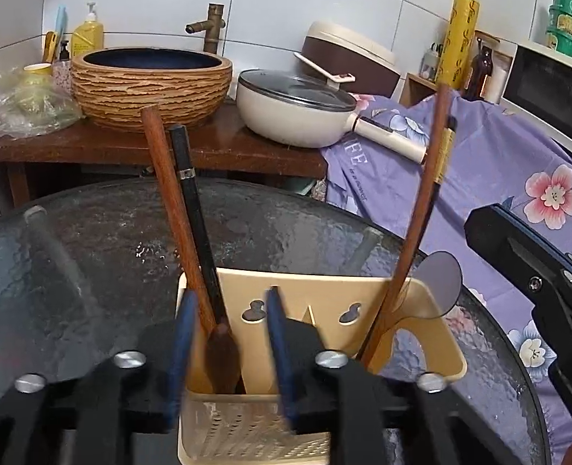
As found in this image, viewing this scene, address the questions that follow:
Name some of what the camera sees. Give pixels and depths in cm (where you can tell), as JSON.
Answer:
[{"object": "woven-textured basin", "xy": [151, 88], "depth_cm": 55.0}, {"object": "round textured glass table", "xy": [25, 280]}, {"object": "caddy", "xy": [255, 439], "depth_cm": 15.6}, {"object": "dark wooden washstand", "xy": [102, 149], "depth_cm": 55.9}]

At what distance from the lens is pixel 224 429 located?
138 millimetres

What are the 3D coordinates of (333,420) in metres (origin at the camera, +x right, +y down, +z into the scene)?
(0.012, 0.043, 0.067)

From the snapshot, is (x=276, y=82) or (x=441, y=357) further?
(x=276, y=82)

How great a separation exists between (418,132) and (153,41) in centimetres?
79.0

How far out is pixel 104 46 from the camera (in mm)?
791

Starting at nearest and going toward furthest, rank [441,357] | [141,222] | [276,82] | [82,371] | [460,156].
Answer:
[441,357]
[82,371]
[141,222]
[276,82]
[460,156]

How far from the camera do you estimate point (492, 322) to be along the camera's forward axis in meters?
0.41

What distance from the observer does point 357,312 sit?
0.20 meters

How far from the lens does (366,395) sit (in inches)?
2.74

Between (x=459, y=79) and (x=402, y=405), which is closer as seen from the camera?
(x=402, y=405)

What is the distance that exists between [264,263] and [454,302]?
27.9cm

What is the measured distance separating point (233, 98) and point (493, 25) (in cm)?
99.5

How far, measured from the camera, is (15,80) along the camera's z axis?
19.61 inches

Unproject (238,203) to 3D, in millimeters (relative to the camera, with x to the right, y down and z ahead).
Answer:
(-73, -45, 514)

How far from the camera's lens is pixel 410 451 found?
0.199 ft

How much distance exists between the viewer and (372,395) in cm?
6.9

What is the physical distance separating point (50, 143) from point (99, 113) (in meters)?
0.12
